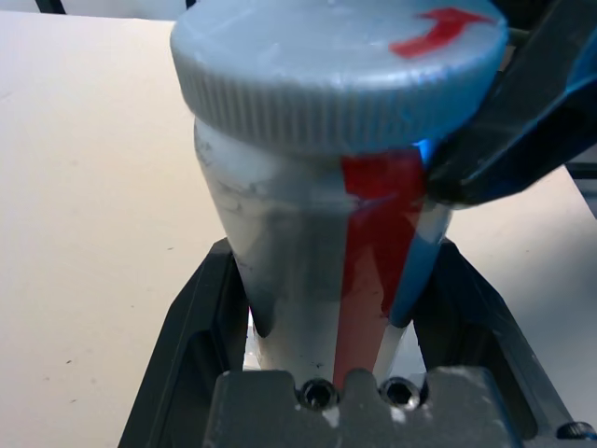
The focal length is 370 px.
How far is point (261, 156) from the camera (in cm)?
6.5
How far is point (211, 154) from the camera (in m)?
0.071
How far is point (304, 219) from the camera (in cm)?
6.9
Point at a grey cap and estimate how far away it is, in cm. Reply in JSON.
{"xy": [334, 77], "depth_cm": 5.5}
